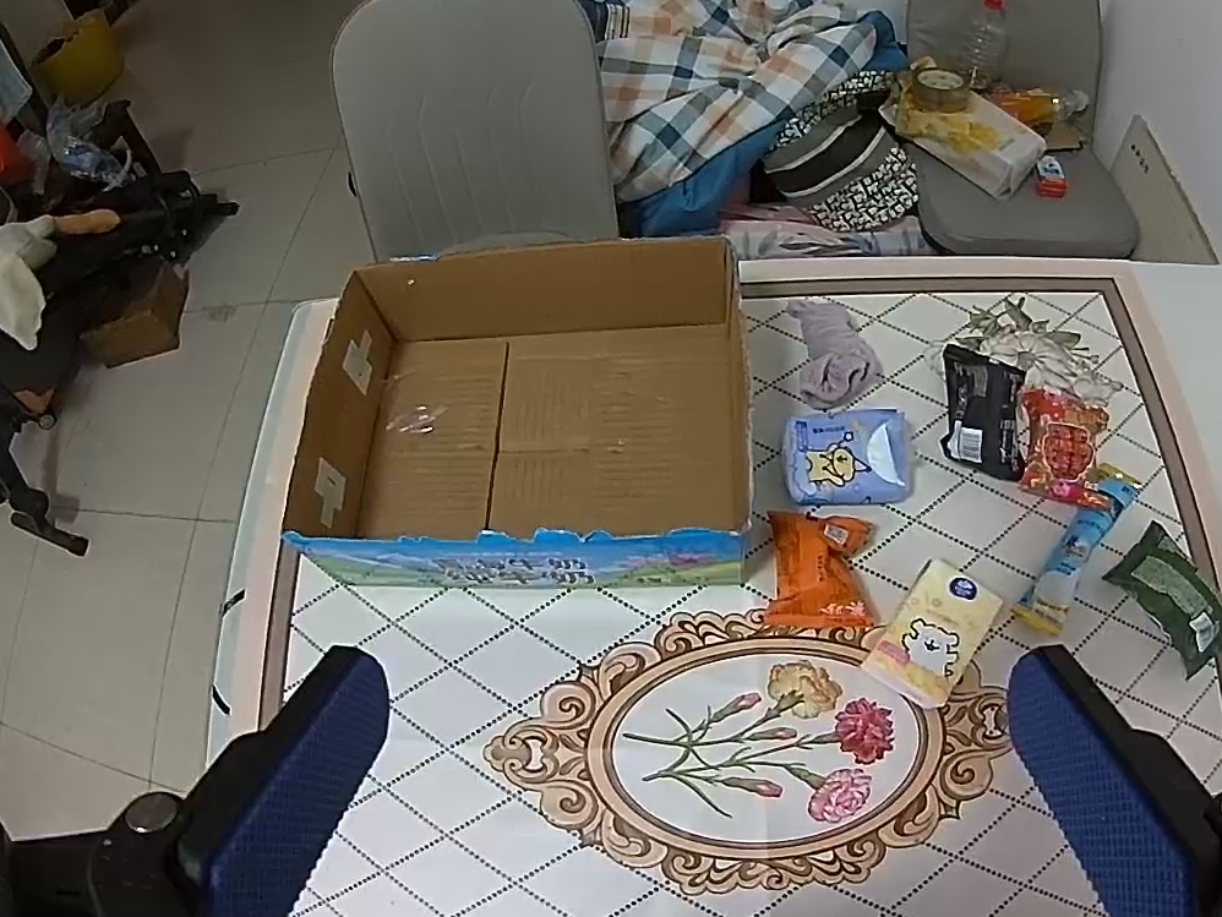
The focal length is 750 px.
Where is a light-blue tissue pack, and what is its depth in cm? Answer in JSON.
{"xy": [850, 456], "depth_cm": 57.9}
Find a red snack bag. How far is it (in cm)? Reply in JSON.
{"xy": [816, 583], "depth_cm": 52.0}
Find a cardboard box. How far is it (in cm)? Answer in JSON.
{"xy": [142, 329], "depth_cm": 156.3}
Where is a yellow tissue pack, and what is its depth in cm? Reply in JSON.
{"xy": [945, 616], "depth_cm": 49.8}
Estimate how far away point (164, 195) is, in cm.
161.5
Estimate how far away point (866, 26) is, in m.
1.082
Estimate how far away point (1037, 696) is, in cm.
10.4
